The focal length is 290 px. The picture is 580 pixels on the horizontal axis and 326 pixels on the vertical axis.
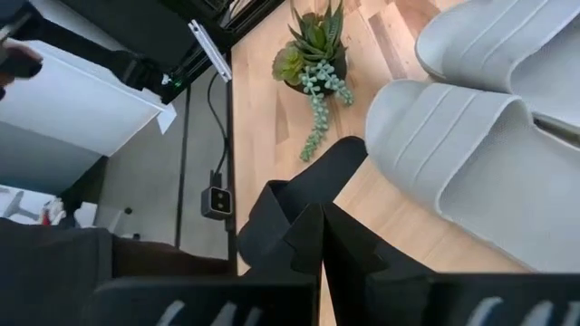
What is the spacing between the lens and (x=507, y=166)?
0.218m

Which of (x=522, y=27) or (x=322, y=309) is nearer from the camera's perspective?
(x=522, y=27)

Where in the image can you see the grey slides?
(471, 155)

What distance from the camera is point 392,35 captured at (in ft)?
1.395

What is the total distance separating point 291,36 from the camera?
1.931 ft

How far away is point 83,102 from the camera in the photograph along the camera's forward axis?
302.2 cm

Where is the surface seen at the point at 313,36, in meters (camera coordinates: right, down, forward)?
(0.023, -0.163, 0.376)

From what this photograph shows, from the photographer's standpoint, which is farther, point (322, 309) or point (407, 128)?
point (322, 309)

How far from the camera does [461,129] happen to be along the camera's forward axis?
0.695ft

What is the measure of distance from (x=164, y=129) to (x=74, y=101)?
909mm

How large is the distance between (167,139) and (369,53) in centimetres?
295.7

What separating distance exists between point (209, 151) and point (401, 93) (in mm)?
2286

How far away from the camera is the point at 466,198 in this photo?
0.228 meters

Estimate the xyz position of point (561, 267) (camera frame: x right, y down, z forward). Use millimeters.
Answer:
(165, 64, 180)

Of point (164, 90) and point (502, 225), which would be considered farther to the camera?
point (164, 90)

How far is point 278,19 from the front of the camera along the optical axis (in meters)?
0.644

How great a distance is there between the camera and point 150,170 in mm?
3029

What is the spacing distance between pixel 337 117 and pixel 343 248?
0.379 meters
